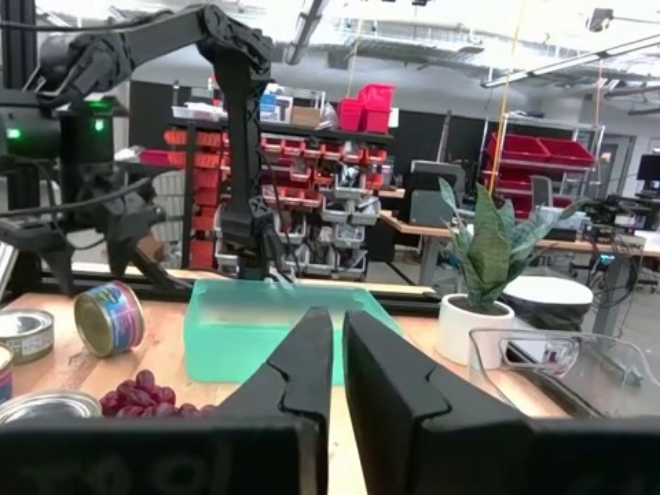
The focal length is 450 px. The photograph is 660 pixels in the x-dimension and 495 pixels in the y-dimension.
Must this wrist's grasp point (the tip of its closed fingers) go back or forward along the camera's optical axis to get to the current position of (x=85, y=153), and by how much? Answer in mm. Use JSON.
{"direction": "forward", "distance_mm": 325}

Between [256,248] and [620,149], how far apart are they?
18.867ft

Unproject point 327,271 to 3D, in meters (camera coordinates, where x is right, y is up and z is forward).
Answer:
(-0.017, -0.125, 2.348)

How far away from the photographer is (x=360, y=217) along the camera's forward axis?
227.0cm

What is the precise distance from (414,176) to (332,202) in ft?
1.496

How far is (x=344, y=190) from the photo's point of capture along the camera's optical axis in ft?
7.399

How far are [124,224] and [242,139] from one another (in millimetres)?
254

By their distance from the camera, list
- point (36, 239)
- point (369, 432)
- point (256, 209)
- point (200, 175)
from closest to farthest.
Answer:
point (369, 432)
point (36, 239)
point (256, 209)
point (200, 175)

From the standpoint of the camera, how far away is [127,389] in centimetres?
39.0

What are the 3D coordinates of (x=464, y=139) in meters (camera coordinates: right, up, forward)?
(1.426, 1.164, 4.916)

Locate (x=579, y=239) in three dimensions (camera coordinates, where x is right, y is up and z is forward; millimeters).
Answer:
(1316, 41, 2471)

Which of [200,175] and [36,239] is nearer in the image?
[36,239]

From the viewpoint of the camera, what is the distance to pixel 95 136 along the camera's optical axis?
1.430 feet

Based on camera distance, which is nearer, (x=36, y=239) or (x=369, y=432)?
(x=369, y=432)

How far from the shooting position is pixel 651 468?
0.123 ft

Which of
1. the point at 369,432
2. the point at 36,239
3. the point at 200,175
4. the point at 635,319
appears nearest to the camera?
the point at 369,432

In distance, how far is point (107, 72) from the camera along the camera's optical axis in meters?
0.426

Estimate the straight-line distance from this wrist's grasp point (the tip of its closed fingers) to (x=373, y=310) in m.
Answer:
0.521

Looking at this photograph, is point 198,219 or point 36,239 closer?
point 36,239

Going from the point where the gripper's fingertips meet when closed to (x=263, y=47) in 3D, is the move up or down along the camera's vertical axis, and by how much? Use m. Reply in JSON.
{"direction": "up", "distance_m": 0.302}

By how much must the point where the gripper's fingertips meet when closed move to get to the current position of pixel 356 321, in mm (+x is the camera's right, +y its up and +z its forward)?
(5, 3, -14)

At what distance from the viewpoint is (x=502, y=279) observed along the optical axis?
59.2 centimetres

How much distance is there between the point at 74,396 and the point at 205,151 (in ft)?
7.680

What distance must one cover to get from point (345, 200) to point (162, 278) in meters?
1.655

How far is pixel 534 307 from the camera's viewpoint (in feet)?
6.946

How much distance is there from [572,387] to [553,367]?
4.2 cm

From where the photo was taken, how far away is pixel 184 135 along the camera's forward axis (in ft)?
8.390
